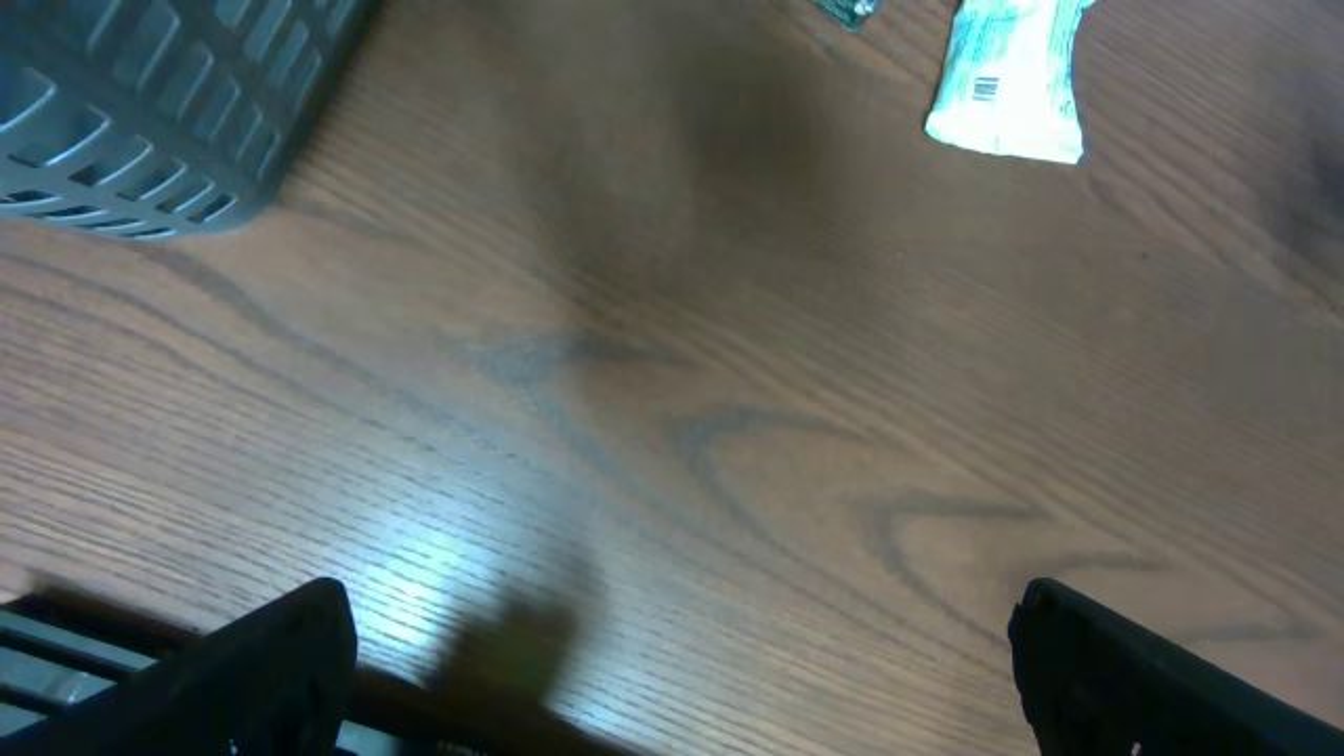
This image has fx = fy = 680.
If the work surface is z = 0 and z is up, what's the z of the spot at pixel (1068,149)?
2.1cm
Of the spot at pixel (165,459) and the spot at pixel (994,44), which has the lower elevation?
The spot at pixel (165,459)
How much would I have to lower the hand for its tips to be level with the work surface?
23.8cm
